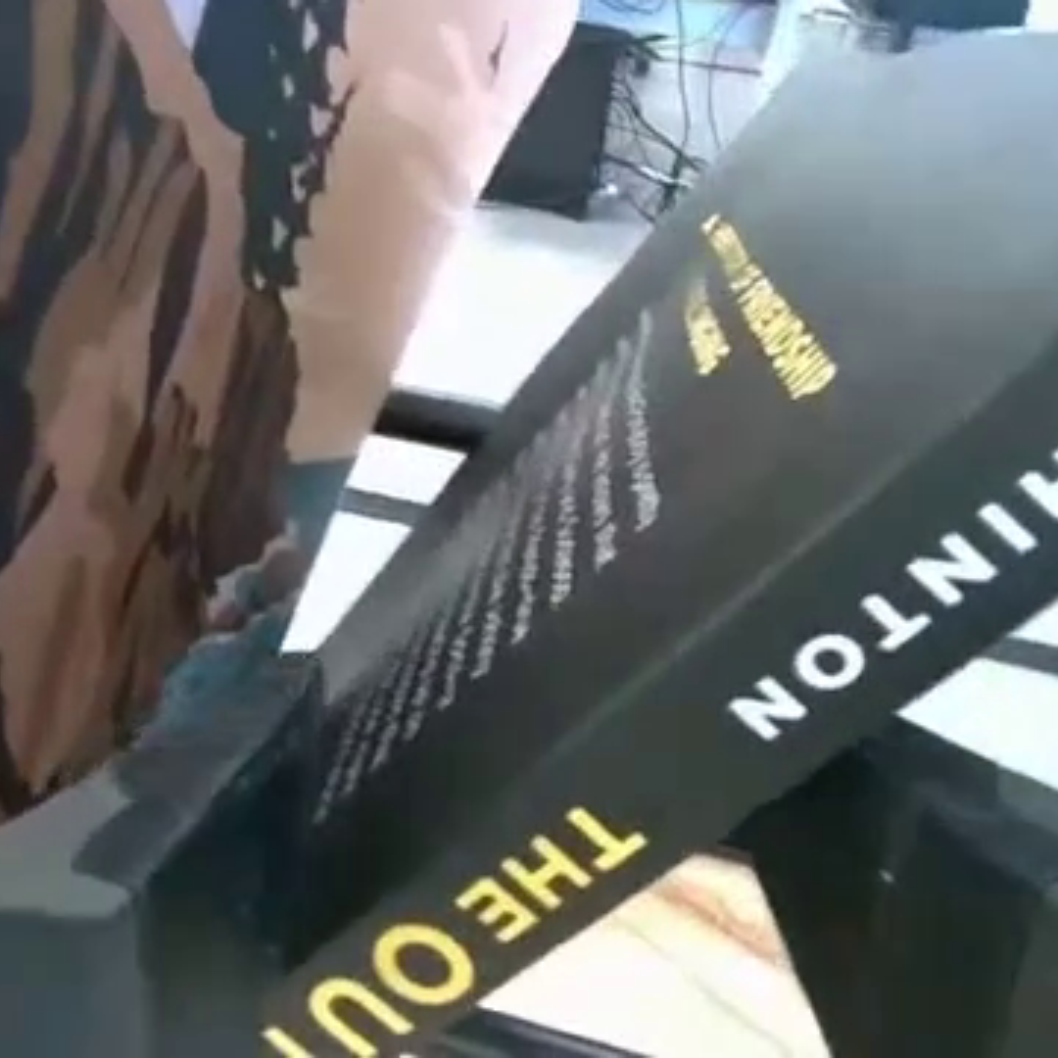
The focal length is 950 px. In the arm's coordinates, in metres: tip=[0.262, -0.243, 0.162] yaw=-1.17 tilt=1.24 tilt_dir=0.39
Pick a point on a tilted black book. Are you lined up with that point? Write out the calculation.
Tilted black book: pixel (742, 621)
Where the gripper would land if lowered straight down: (536, 693)
Gap right in the image ~ 0.010 m
Gap up in the image ~ -0.025 m, ignoring height (the point only appears above the landing spot because of the viewpoint)
Image right, in the arm's axes = (cos(yaw), sin(yaw)) = (cos(-1.17), sin(-1.17)) = (0.390, -0.921)
Image up, in the arm's axes = (-sin(yaw), cos(yaw)) = (0.921, 0.390)
Move = gap right * image right + gap up * image up = 0.010 * (0.390, -0.921) + (-0.025) * (0.921, 0.390) = (-0.019, -0.019) m
Goal = tip + move = (0.262, -0.243) + (-0.019, -0.019) = (0.243, -0.262) m
Distance to move = sqrt((-0.019)**2 + (-0.019)**2) = 0.027 m
Lined up (within 0.02 m)? 0.027 >= 0.02, so no
